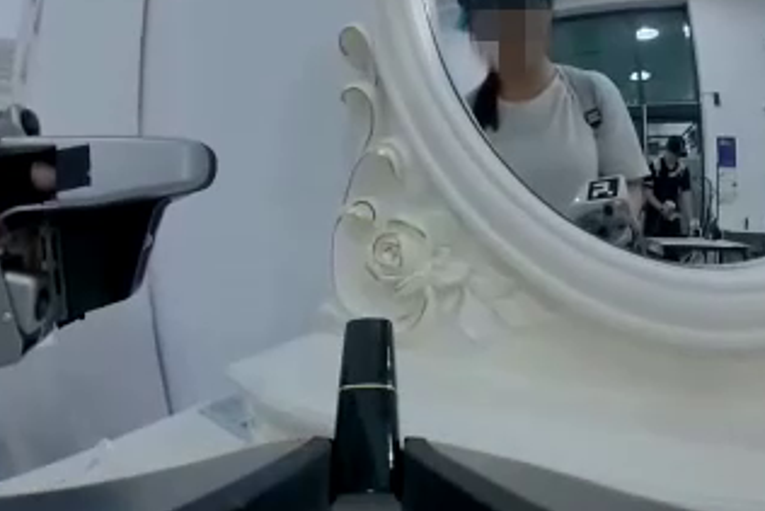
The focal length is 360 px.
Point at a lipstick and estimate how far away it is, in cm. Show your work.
Location: (366, 391)
Edge pixels: (335, 418), (398, 418)
Size in pixels = 398 − 335 = 63 px
Real size ≈ 2.0 cm
Depth = focal length × real size / size in pixels = 360 × 2.0 / 63 = 11.4 cm
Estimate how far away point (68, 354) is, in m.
0.667
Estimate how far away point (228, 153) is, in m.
0.551
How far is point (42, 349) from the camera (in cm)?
61.8
